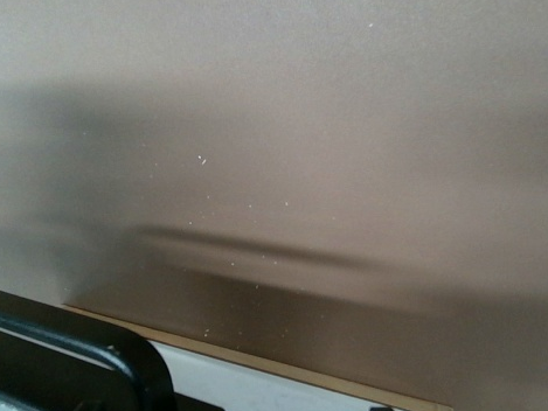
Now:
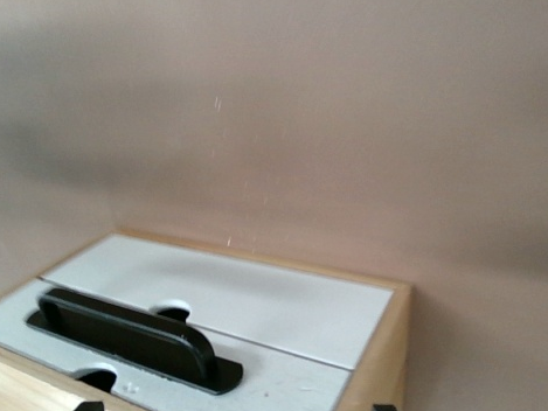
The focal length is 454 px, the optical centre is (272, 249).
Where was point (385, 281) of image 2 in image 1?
[418, 403]
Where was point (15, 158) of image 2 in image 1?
out of view
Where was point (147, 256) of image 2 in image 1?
hidden
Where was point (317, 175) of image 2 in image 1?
[327, 262]
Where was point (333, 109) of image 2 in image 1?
[354, 179]
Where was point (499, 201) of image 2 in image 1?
out of view
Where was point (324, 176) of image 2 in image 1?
[337, 264]
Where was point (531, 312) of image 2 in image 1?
out of view
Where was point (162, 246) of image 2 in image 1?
hidden
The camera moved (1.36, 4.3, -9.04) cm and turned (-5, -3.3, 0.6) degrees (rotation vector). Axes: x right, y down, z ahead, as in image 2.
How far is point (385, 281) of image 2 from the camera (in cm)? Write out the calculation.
Match in image 1: (418, 403)
Lens distortion: small
Corrected for the turn = (418, 403) rotated by (5, 3.3, -0.6) degrees = (445, 361)
Parallax in y = 361 - 281 = 80 px
Pixels from centre = 361 - 249 = 112 px
Depth = (focal length × move down - pixels from centre × move ahead) / parallax = (454 × 4.3 - 112 × (-9.04)) / 80 = (1952.2 - (-1012.48)) / 80 = 2964.68 / 80 = 37.1 cm
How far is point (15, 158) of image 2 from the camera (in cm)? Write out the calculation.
Match in image 1: out of view, so can't triangulate
Depth ≈ 54.3 cm
